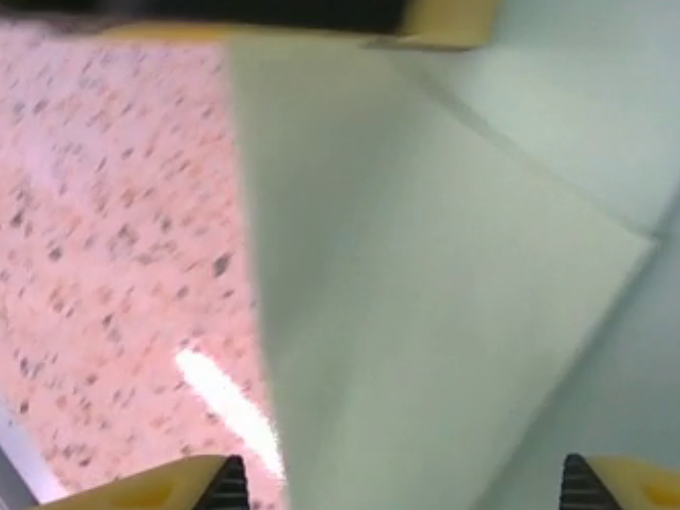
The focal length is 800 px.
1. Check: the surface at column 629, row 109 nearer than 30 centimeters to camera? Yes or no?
yes
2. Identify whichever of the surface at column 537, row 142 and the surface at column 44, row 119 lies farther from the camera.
surface at column 44, row 119
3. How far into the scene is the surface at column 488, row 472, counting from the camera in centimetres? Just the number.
15.0
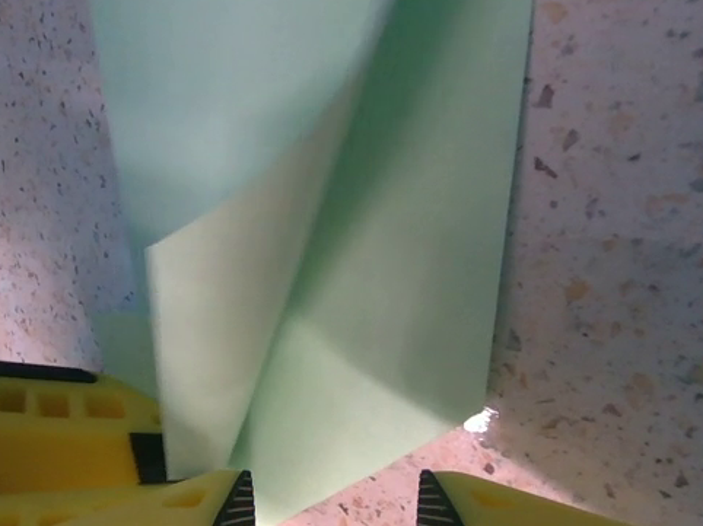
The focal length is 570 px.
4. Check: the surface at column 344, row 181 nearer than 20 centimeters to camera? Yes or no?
yes
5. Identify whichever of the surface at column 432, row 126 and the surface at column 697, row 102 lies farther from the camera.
surface at column 432, row 126
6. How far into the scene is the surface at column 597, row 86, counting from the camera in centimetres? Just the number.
8.1
